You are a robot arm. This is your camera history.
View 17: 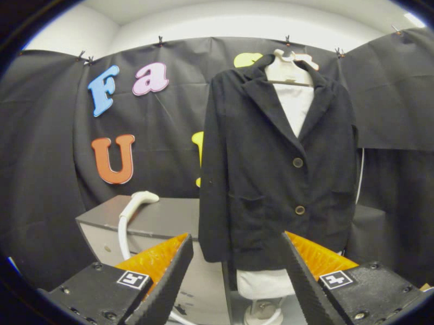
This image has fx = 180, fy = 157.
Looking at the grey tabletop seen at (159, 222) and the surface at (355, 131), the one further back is the grey tabletop seen at (159, 222).
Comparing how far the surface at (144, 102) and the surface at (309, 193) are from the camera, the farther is the surface at (144, 102).
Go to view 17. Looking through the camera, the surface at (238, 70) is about 41.9 cm away.
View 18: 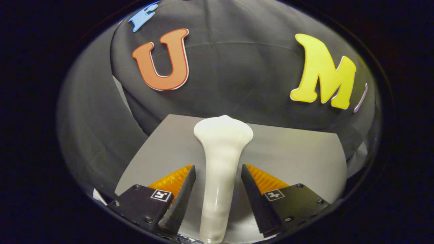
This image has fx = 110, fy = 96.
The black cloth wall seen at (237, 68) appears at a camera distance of 30.0 cm.
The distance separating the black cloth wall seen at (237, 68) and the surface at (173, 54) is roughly 23.5 cm.
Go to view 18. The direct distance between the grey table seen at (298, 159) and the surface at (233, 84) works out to 31.7 cm.
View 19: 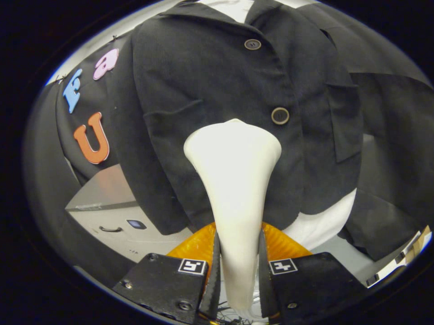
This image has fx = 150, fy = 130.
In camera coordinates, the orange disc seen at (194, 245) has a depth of 9.1 cm.
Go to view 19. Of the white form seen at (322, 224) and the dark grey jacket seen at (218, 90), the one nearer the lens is the dark grey jacket.
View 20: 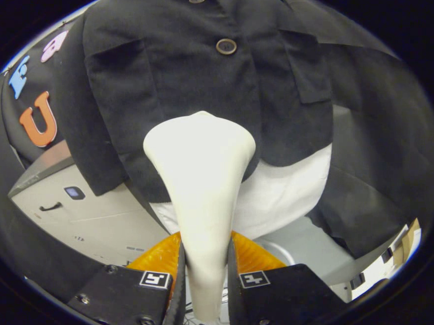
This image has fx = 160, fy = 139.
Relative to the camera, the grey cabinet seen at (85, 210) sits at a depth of 24.9 cm.
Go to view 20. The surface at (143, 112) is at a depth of 15.0 cm.
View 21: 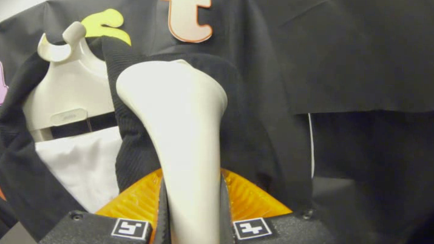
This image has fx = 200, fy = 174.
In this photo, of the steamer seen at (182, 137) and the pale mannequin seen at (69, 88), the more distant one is the pale mannequin.
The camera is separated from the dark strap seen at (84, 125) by 16.8 cm.
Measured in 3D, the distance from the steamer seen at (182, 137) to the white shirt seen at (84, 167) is 12.7 cm.
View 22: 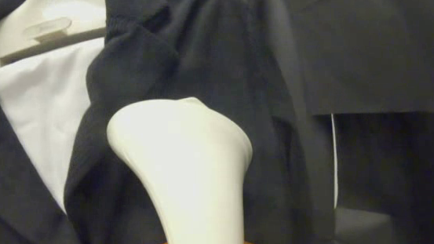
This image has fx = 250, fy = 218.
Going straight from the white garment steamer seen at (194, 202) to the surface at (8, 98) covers 17.8 cm.
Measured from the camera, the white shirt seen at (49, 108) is 16.5 cm away.
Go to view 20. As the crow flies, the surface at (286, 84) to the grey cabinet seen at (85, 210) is 47.3 cm.
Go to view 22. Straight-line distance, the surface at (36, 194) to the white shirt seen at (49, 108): 7.6 cm.
